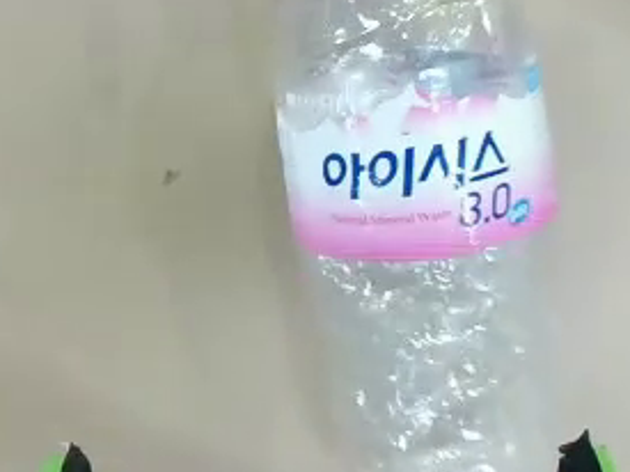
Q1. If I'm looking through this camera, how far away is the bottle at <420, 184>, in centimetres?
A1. Roughly 15.5cm from the viewpoint.

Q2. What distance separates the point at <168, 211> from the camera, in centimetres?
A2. 20.5cm or so.

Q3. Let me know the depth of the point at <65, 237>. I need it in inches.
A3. Around 8.1in.

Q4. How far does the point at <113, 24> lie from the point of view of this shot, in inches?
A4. Close to 7.5in.

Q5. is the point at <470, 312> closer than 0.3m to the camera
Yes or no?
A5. Yes

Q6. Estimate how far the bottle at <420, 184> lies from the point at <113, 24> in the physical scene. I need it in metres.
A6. 0.087m or so.

